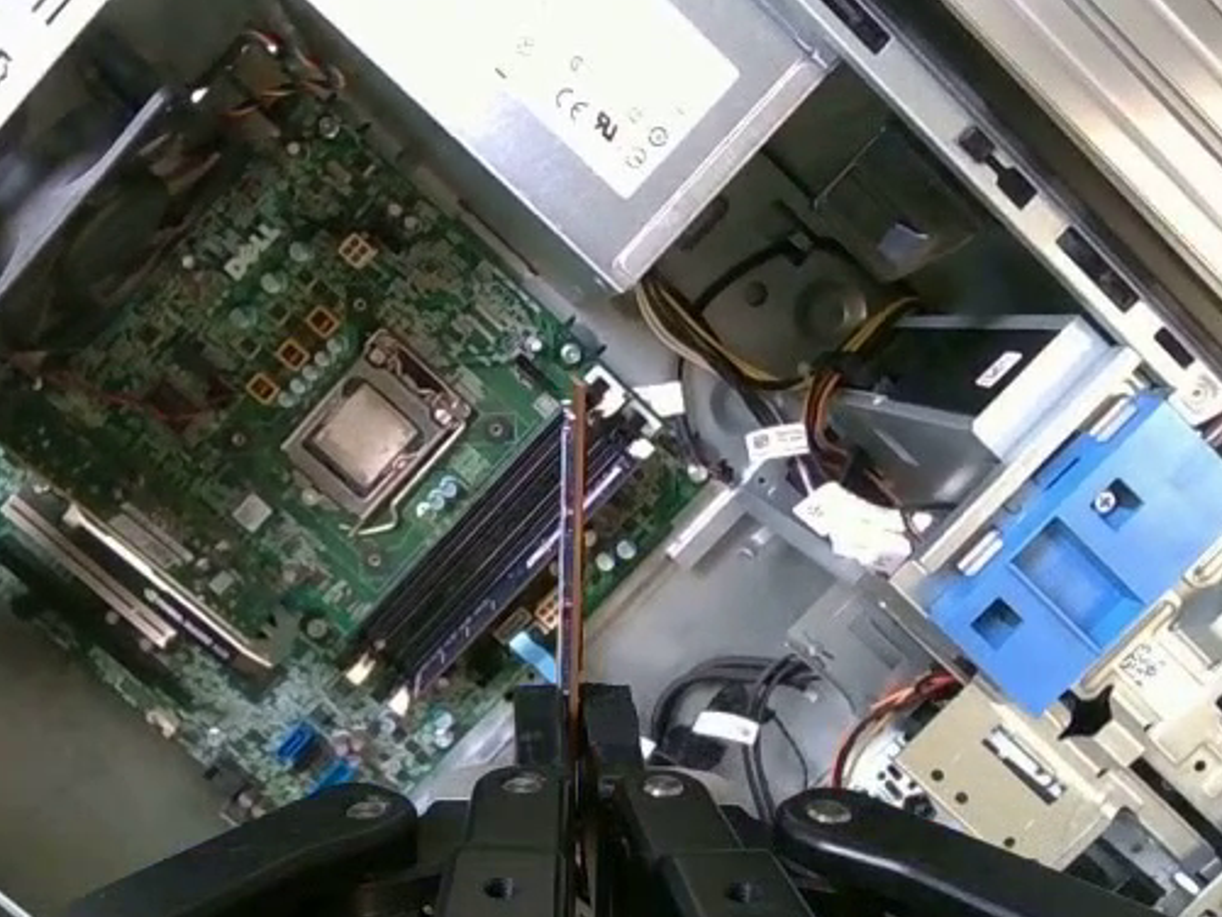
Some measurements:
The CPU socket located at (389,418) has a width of 6.7 cm.
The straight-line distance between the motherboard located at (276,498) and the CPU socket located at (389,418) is 5.9 cm.
